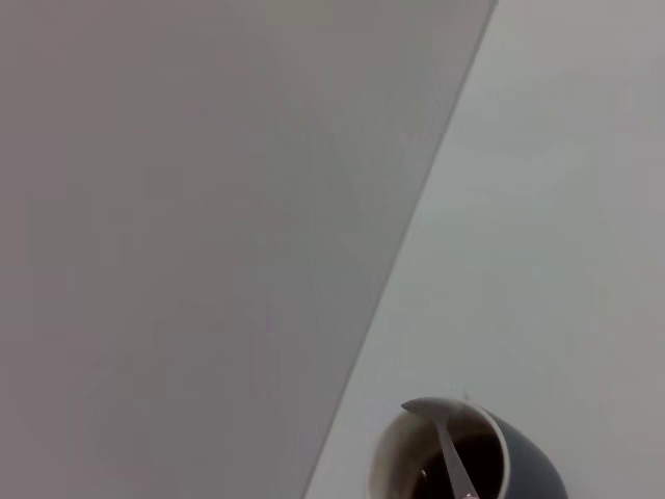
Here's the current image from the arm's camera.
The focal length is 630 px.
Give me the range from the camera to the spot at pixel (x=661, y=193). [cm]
43.0 centimetres

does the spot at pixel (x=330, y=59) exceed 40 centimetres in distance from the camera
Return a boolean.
true

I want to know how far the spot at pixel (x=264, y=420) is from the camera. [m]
0.437 metres

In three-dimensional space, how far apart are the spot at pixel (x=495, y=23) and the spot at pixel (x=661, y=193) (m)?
0.308 metres

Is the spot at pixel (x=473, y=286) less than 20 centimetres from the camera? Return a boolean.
false

